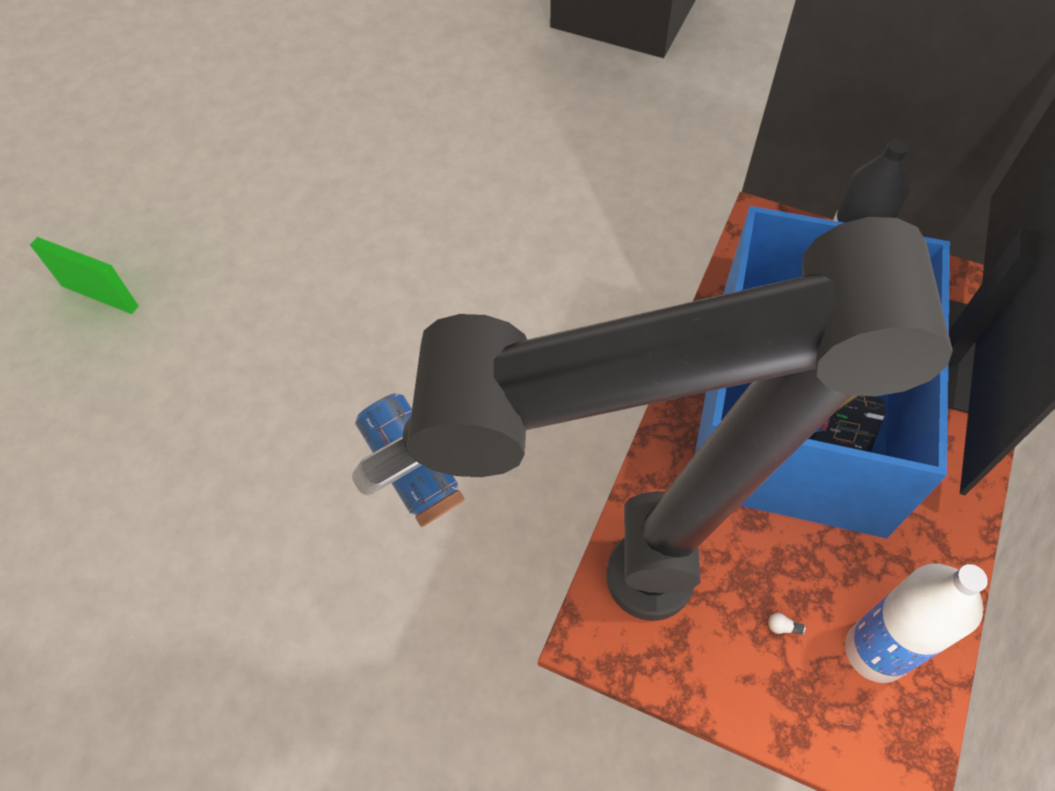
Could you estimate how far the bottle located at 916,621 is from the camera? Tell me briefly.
Looks like 1.00m.
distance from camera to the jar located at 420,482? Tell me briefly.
It's roughly 0.93m from the lens.
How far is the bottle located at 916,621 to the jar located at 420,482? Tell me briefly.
roughly 0.59m
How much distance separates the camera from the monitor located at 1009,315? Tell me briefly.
1.26m or so.
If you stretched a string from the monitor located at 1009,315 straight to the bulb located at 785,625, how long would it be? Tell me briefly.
It's about 0.56m.
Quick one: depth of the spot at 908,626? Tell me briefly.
Estimated at 1.02m.
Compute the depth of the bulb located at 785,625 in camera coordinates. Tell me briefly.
It's about 1.20m away.
